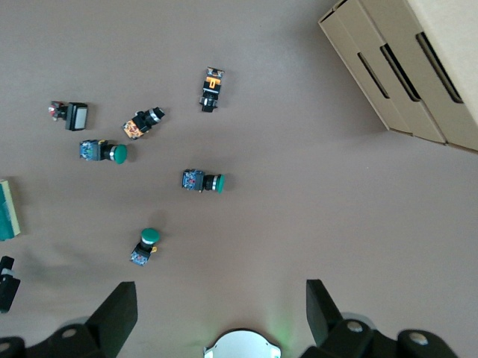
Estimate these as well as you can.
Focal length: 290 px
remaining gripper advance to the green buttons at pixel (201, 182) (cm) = 40
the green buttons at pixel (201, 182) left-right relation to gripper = left
